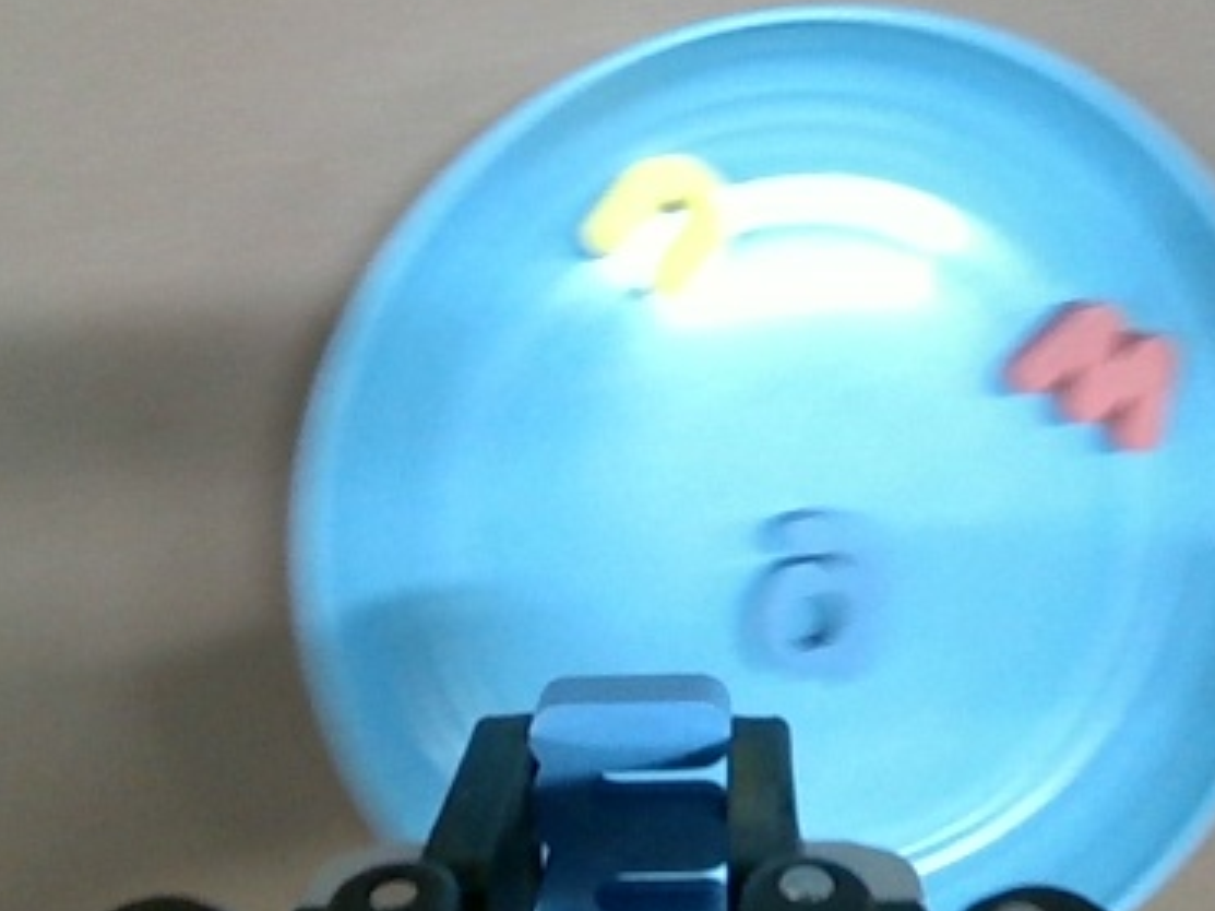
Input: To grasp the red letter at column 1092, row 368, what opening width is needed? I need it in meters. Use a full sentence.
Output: The width of the red letter at column 1092, row 368 is 0.023m.
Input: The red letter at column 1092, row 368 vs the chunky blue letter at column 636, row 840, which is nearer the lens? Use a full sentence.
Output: Looking at the red letter at column 1092, row 368 and the chunky blue letter at column 636, row 840, what sits nearer the lens is the chunky blue letter.
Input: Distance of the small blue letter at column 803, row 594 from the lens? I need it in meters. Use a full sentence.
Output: From where the picture was taken, the small blue letter at column 803, row 594 is about 0.259m away.
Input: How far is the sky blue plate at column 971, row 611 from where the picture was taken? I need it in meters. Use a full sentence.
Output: The sky blue plate at column 971, row 611 is at a depth of 0.266m.
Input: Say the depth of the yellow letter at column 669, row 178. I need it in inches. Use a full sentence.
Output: From the lens, the yellow letter at column 669, row 178 is about 9.6in away.
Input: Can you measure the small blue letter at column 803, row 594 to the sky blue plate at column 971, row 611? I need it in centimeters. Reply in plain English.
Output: Straight-line distance, the small blue letter at column 803, row 594 to the sky blue plate at column 971, row 611: 3.6cm.
